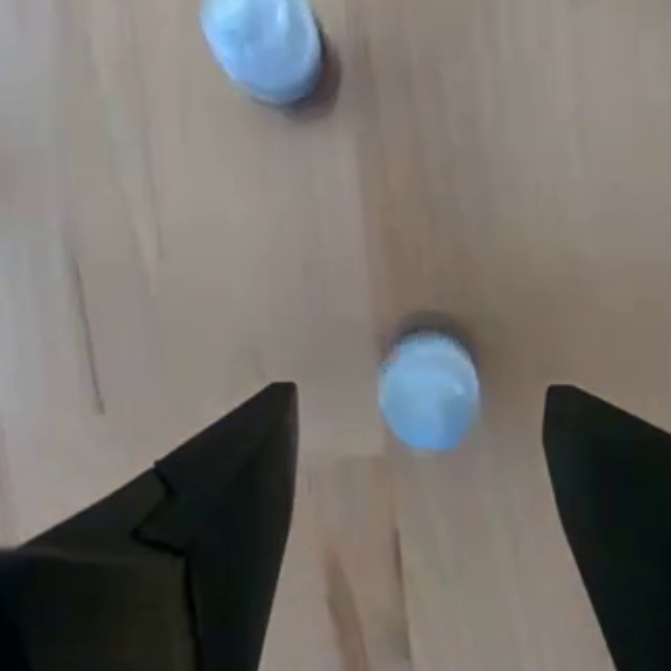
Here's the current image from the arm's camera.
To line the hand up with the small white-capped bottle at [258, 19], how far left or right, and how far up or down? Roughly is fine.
Jog 3 centimeters to the left and 6 centimeters up.
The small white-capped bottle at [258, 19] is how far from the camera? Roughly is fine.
Depth: 10 centimeters.
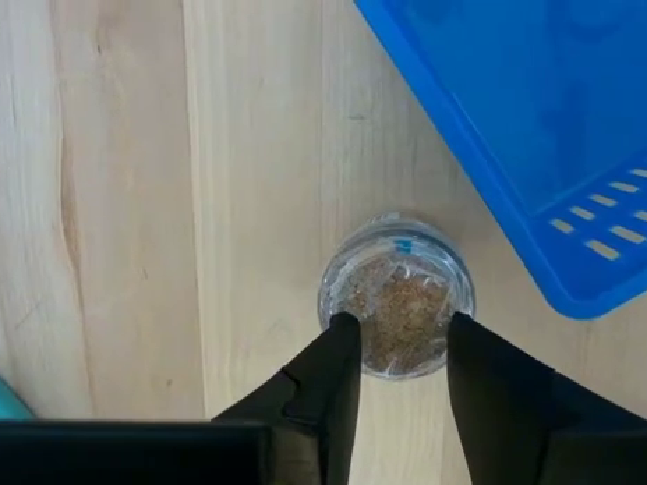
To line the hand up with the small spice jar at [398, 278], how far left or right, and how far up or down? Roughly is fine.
Jog 0 centimeters to the left and 2 centimeters up.
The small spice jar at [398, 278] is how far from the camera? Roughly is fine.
Depth: 10 centimeters.
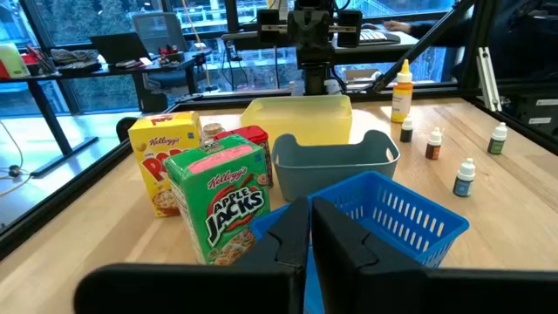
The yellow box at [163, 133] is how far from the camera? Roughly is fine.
Depth: 31 centimeters.
